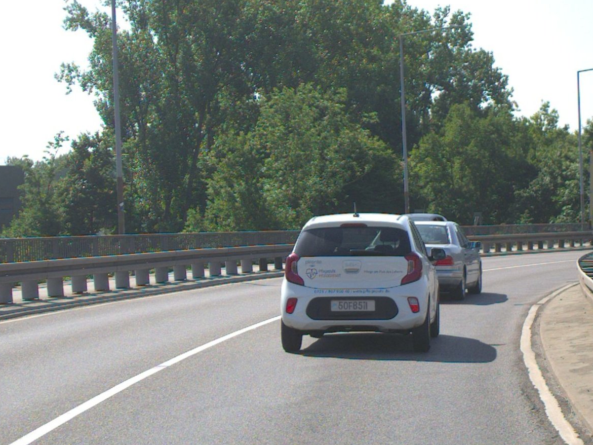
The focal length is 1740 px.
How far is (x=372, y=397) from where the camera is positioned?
1427cm

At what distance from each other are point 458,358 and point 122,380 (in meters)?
4.17

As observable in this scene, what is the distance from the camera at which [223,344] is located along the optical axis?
1947 centimetres

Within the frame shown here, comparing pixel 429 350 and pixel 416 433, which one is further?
pixel 429 350

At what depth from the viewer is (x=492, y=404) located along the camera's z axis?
14.0 meters

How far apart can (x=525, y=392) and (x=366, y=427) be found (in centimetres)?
275

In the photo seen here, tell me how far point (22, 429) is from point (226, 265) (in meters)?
28.1

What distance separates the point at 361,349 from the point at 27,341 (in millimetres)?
4020

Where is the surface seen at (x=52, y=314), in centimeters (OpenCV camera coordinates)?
(-359, 134, 2543)

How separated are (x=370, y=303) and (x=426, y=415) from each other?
4829 millimetres

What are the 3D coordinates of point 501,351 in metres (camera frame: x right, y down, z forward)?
(2.23, 1.40, 18.88)

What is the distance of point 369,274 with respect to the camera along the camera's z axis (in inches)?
701

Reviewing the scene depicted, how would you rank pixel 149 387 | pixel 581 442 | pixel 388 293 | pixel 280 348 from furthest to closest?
pixel 280 348
pixel 388 293
pixel 149 387
pixel 581 442

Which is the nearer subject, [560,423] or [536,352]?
[560,423]

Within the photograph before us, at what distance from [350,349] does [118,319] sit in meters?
6.26

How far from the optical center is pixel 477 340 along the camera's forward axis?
20.4 meters

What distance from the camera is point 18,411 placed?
1316cm

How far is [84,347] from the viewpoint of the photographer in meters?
19.2

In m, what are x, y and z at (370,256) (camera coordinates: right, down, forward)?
(0.76, 0.35, 17.78)

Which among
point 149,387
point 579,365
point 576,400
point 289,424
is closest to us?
point 289,424

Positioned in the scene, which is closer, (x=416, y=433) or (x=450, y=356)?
(x=416, y=433)

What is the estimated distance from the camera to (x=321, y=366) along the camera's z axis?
684 inches

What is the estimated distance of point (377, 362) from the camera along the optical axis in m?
17.5
